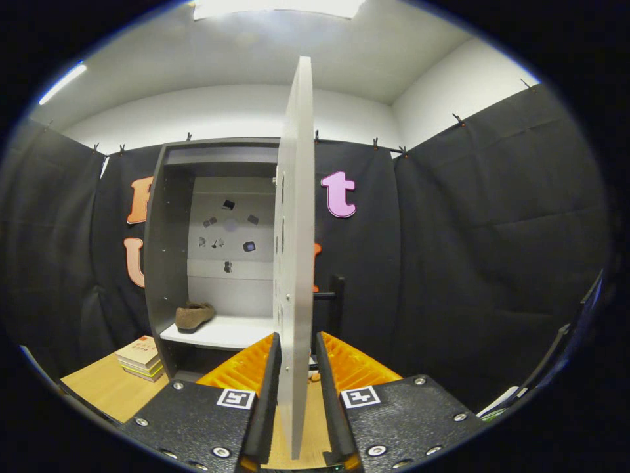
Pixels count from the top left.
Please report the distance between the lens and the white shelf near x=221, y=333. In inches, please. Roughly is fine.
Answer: Roughly 20 in from the viewpoint.
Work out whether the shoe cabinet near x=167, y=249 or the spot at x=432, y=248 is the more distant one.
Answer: The spot at x=432, y=248 is farther.
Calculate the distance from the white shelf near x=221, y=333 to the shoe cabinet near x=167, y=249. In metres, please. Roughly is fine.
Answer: approx 0.33 m
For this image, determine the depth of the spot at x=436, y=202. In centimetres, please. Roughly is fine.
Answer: Maybe 88 cm.
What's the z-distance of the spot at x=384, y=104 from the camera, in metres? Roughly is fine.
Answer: Roughly 1.50 m from the viewpoint.
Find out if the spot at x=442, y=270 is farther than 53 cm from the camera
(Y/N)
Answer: Y
